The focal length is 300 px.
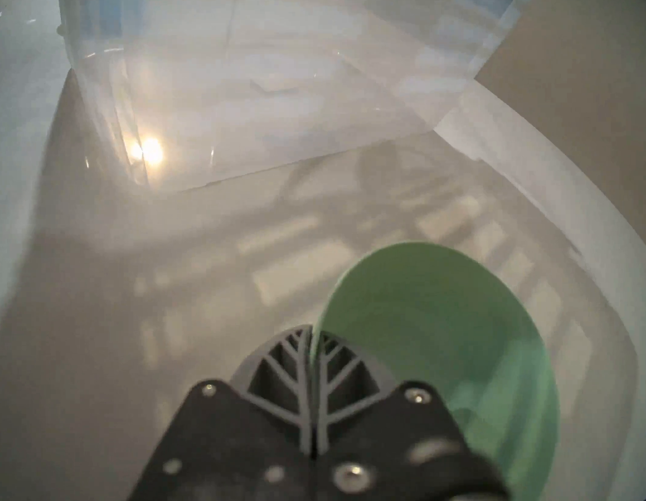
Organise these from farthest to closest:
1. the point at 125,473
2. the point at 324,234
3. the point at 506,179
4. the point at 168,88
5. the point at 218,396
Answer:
the point at 506,179 → the point at 324,234 → the point at 168,88 → the point at 125,473 → the point at 218,396

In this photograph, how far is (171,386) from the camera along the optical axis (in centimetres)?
12.0

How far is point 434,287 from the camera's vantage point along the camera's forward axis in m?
0.17

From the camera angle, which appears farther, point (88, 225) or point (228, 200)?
point (228, 200)

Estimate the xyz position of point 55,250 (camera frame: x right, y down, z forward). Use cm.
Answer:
(-14.1, 0.0, 13.4)

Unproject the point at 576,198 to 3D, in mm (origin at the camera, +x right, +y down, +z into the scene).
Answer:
(415, -85, 428)

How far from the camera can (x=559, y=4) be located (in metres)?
0.56

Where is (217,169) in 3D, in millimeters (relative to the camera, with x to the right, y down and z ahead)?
(-65, -51, 180)

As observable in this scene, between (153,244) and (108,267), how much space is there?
26 mm

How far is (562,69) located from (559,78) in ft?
0.08

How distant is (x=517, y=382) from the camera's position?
146 millimetres

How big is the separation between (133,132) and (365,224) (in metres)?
0.16

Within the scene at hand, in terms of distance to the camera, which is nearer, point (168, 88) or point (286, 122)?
point (168, 88)

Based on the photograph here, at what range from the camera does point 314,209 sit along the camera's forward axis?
21.2cm

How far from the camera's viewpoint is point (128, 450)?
3.95 inches

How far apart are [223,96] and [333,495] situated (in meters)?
0.16

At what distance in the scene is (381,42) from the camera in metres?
0.17

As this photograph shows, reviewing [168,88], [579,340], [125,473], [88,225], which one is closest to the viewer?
[125,473]

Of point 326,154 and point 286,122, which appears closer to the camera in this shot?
point 286,122

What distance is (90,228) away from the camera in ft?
0.49

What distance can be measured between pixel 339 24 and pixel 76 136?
0.628 feet

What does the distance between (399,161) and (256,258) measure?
18.8 cm

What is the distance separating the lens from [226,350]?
0.14 m
